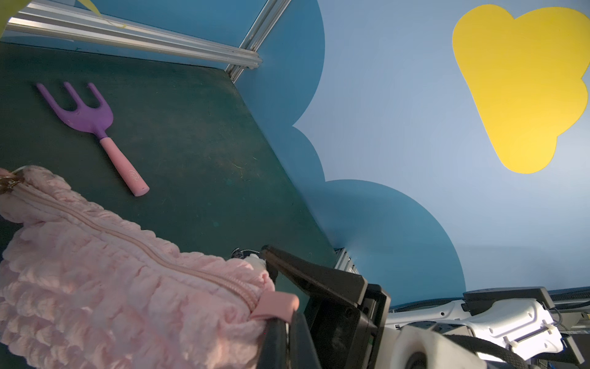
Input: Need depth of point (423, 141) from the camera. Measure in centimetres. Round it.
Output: 54 centimetres
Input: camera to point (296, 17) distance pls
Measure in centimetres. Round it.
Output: 57 centimetres
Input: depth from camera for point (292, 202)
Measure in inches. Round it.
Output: 26 inches
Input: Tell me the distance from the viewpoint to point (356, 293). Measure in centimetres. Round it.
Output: 15 centimetres
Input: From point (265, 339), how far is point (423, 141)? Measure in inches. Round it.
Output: 24 inches
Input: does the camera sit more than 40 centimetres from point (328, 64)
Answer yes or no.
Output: Yes
